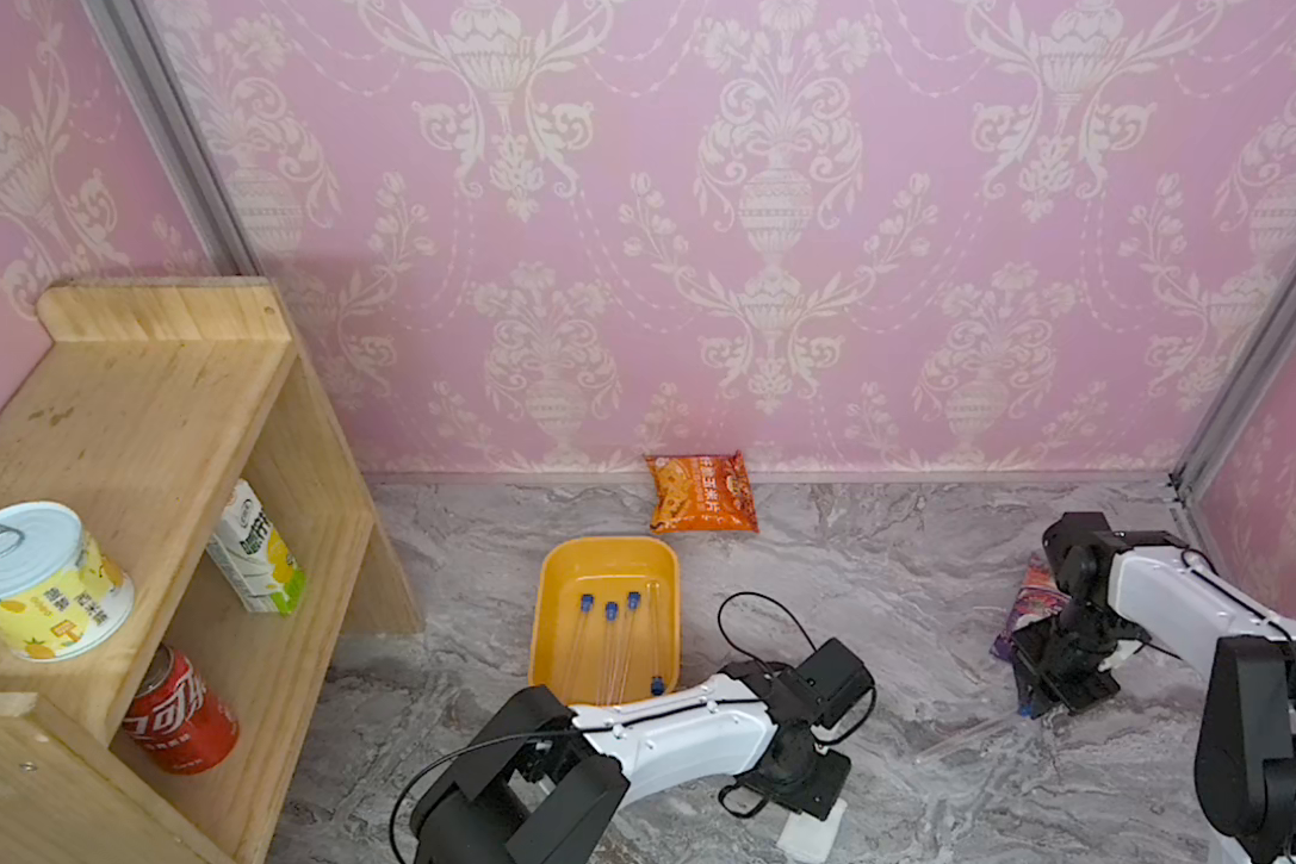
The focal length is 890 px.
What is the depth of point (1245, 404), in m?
1.131
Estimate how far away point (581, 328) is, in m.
1.077
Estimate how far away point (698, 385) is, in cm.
113.7
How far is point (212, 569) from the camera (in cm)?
76.8
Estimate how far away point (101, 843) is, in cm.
59.2
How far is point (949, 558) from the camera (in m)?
1.143
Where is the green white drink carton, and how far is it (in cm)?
(266, 579), 78.7 cm
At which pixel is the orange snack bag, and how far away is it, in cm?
(711, 491), 116.6 cm
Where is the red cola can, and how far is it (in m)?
(172, 716), 0.662 m
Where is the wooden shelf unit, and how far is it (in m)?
(84, 682), 0.531 m
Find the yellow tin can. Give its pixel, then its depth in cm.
(82, 598), 52.7 cm
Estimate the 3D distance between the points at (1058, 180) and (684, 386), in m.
0.485
